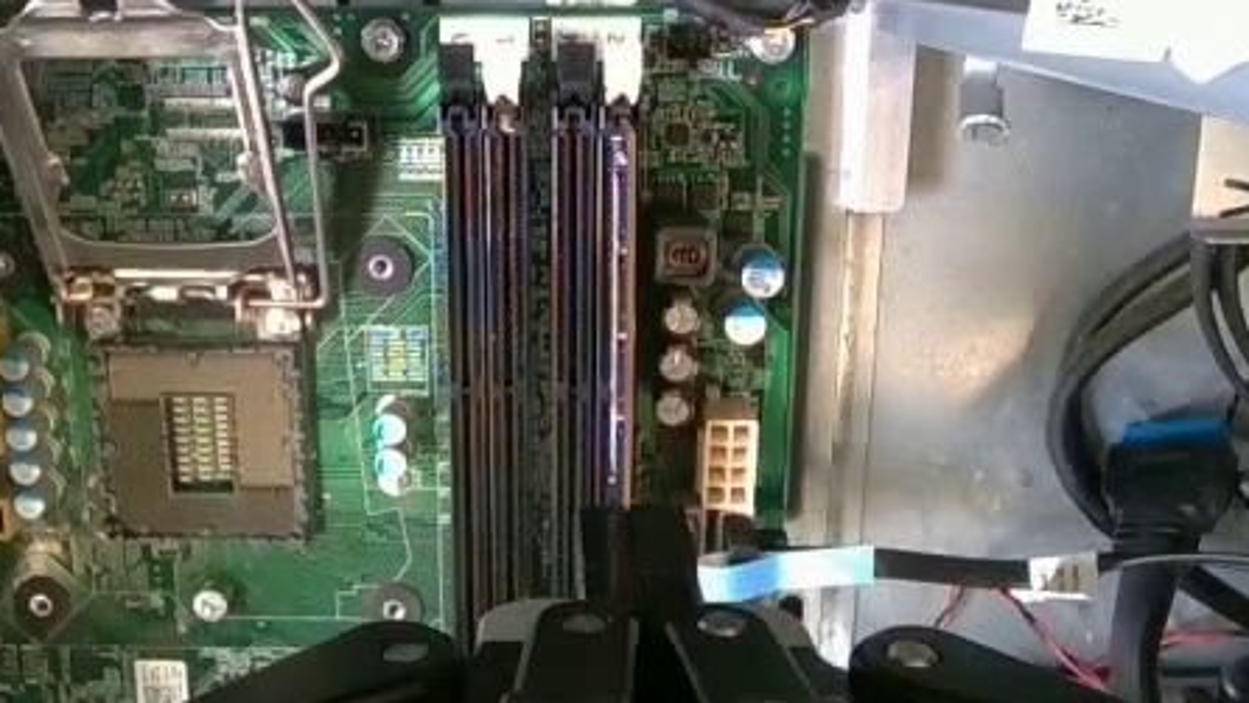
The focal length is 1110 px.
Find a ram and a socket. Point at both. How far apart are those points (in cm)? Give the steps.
Ram: pixel (614, 309), depth ≈ 20.5 cm
Socket: pixel (191, 438), depth ≈ 22.4 cm
Difference across the image ≈ 8.9 cm
Depth difference = 22.4 - 20.5 = 1.9 cm
Total distance = sqrt(difference across the image^2 + depth difference^2) = sqrt(8.9^2 + 1.9^2) = 9.1 cm
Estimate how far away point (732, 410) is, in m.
0.213
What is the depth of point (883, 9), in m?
0.199
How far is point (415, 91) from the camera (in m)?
0.208
